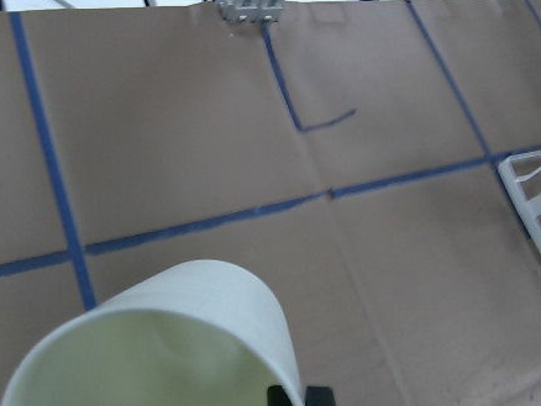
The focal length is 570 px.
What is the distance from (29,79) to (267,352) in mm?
450

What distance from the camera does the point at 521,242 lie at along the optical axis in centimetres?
66.6

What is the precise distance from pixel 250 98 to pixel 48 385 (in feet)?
1.524

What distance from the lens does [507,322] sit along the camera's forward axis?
23.62 inches

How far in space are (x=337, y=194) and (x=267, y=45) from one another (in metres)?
0.194

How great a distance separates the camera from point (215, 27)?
0.626 m

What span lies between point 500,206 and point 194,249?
387mm

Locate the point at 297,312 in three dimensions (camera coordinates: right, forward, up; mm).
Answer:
(24, 508, -98)

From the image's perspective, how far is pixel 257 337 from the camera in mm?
150

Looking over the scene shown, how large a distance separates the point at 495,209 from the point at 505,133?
131mm

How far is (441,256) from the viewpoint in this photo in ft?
1.991

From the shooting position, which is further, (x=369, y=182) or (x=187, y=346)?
(x=369, y=182)

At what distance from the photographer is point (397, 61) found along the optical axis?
2.395ft

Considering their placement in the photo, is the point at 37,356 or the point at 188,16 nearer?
the point at 37,356

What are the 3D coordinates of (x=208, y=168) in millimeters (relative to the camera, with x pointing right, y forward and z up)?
(-59, 542, 33)

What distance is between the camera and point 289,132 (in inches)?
23.73

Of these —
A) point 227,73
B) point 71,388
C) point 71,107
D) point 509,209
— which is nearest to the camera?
point 71,388

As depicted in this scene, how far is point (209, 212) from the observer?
520 mm

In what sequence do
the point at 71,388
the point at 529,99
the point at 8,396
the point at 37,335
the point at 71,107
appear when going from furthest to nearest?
the point at 529,99 > the point at 71,107 > the point at 37,335 > the point at 71,388 > the point at 8,396

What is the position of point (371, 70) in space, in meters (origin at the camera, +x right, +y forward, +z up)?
(0.123, 0.702, 0.162)

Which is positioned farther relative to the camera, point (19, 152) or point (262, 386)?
point (19, 152)

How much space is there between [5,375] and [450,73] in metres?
0.633

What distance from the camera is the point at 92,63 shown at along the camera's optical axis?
1.788ft
